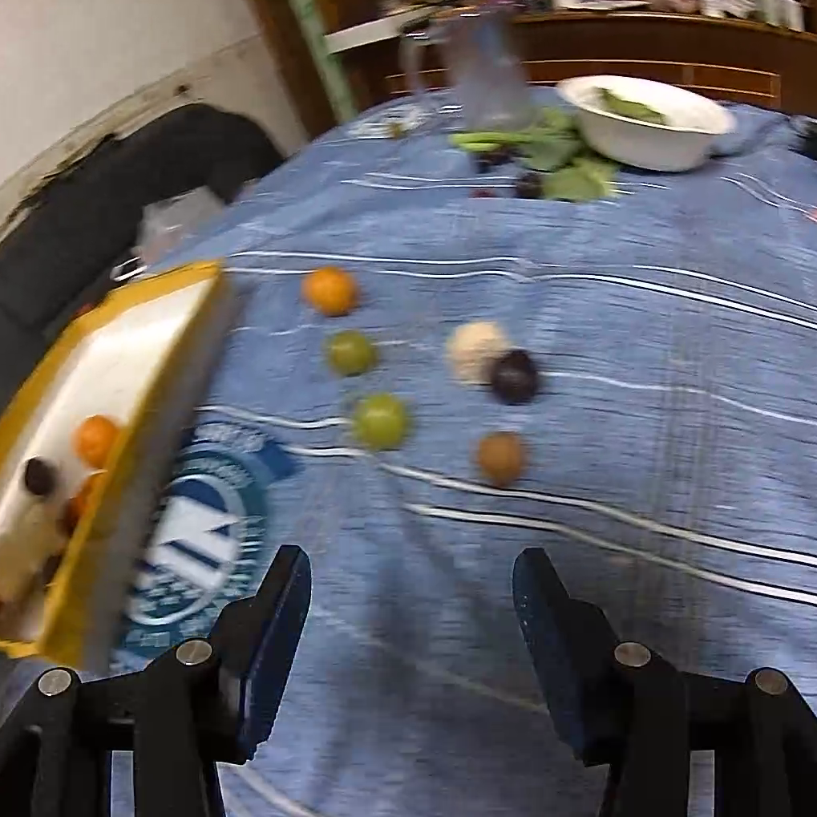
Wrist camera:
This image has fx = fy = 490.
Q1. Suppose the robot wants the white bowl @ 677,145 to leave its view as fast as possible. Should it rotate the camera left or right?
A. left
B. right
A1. A. left

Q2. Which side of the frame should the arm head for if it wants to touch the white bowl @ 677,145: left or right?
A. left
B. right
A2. B. right

